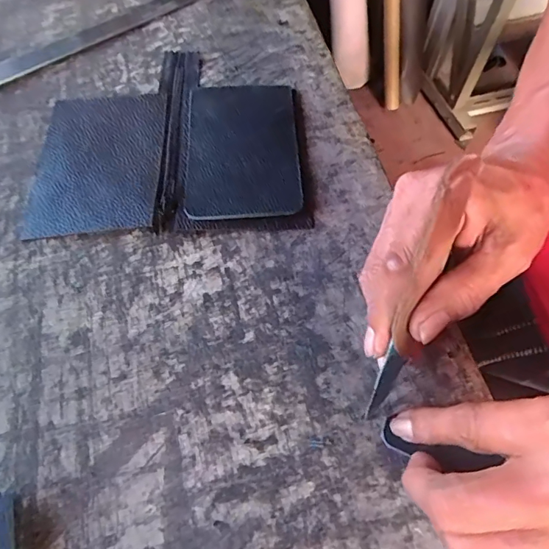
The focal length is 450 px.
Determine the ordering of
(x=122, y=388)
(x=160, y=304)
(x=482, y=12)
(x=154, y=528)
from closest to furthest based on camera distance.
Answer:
1. (x=154, y=528)
2. (x=122, y=388)
3. (x=160, y=304)
4. (x=482, y=12)

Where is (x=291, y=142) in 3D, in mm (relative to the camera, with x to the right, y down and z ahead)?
(12, -96, 325)

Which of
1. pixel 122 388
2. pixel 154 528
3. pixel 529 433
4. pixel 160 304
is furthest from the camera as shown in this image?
pixel 160 304

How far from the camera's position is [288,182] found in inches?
12.00

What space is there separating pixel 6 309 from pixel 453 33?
4.910 feet

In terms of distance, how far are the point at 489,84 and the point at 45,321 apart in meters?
1.82

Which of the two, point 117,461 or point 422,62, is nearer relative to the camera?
point 117,461

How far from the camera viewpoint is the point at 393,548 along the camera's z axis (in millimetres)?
207

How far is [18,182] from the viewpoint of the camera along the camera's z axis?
32.0cm

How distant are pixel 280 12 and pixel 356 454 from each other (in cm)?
38.2

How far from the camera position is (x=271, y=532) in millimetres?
210

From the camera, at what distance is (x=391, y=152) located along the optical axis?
5.105 ft

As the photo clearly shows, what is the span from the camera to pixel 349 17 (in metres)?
1.59

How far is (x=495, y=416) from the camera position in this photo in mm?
179

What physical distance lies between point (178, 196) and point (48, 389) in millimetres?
142

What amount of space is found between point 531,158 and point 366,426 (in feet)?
0.54

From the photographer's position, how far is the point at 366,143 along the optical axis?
0.33 metres

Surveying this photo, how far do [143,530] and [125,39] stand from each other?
0.38 meters

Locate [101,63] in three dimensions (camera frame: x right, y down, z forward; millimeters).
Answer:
(-149, -181, 383)

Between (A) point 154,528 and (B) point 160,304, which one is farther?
(B) point 160,304

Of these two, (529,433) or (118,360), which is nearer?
(529,433)

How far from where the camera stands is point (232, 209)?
0.29 m

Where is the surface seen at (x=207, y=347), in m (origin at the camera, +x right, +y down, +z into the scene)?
(-0.039, 0.042, 0.257)
